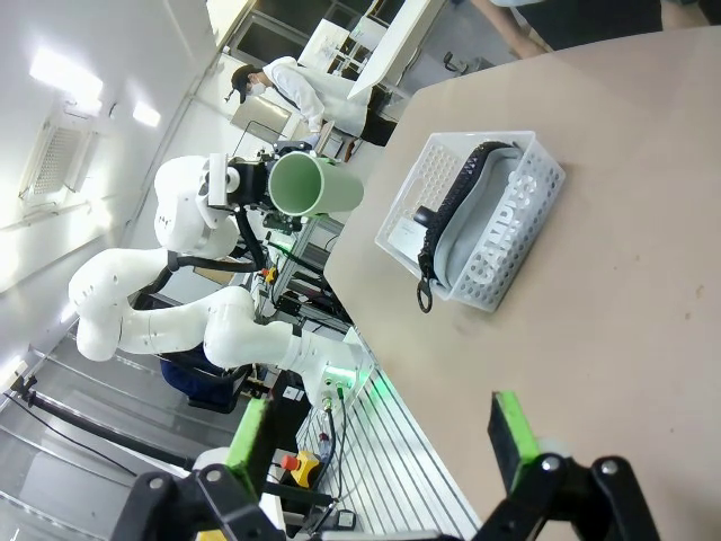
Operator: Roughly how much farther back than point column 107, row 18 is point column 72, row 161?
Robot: 0.51 m
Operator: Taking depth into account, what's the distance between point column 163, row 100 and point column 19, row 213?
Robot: 2.47 m
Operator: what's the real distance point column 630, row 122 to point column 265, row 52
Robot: 5.52 m
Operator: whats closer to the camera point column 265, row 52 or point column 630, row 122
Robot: point column 630, row 122
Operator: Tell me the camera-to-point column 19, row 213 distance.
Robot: 2.04 m
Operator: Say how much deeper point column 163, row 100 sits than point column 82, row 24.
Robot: 2.17 m
